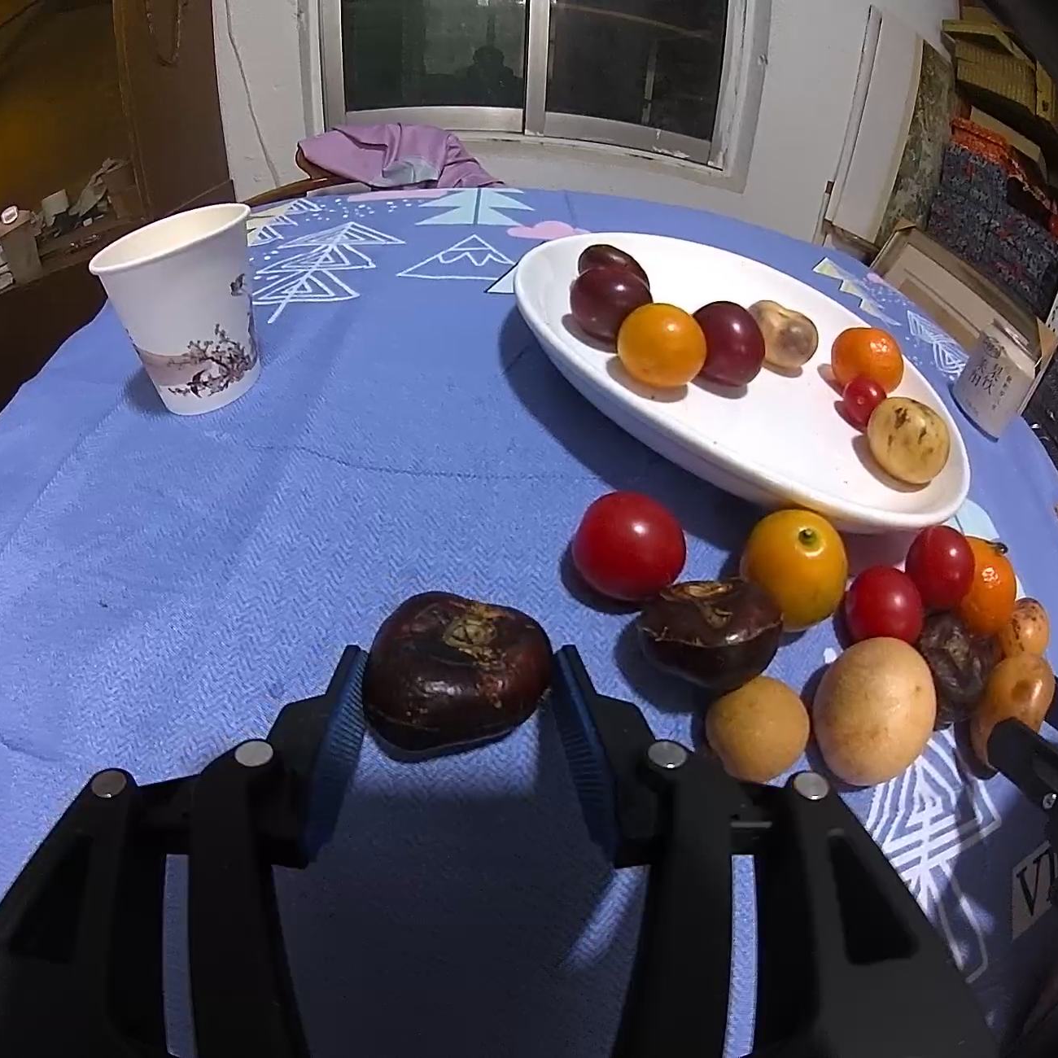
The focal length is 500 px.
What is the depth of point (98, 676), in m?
0.12
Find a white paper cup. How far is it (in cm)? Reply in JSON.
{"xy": [174, 281], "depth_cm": 15.0}
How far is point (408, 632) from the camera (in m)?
0.11
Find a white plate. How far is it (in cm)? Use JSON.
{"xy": [776, 442], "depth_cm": 18.3}
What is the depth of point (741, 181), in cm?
95.0
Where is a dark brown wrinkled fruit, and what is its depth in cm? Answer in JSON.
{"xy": [459, 670], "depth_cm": 10.5}
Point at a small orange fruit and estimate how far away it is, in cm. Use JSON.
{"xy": [862, 351], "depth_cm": 18.9}
